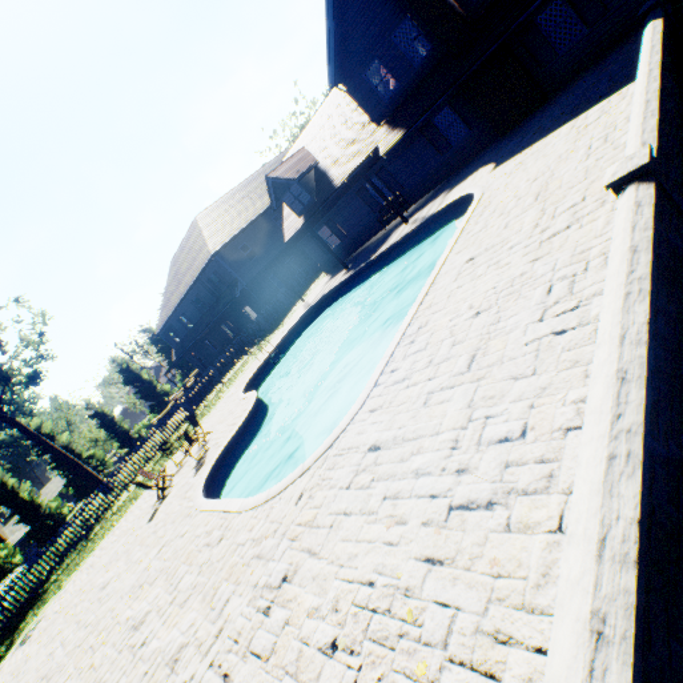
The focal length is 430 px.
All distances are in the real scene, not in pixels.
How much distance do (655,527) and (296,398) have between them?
19596 millimetres

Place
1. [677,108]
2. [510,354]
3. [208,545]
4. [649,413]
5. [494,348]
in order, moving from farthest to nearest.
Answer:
[208,545], [677,108], [494,348], [510,354], [649,413]

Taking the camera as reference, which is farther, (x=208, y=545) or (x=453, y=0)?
(x=453, y=0)

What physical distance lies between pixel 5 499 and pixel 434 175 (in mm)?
48775

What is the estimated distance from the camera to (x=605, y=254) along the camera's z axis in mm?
5632

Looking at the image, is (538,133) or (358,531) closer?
(358,531)

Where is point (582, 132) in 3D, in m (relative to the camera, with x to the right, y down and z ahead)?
(5.64, -4.93, 10.04)

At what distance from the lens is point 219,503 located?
385 inches

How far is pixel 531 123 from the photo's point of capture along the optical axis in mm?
15100

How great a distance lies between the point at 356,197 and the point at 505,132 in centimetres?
849

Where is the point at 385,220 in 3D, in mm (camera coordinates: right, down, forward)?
(2366, -6709, 23268)

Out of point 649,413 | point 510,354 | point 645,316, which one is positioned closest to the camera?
point 649,413

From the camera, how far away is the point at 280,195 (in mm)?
25986

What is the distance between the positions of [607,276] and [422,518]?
2.94 metres

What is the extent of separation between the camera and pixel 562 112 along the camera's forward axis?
12.9 m

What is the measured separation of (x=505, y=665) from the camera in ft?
9.83

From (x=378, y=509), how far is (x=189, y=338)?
41745 mm

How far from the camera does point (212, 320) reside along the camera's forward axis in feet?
124

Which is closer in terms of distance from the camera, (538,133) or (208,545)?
(208,545)

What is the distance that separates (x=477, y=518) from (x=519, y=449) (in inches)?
31.0

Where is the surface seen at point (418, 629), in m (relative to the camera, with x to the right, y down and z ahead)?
(0.62, 2.36, 3.67)

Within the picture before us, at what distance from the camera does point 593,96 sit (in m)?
11.7

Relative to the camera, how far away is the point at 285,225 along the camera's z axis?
28297 millimetres
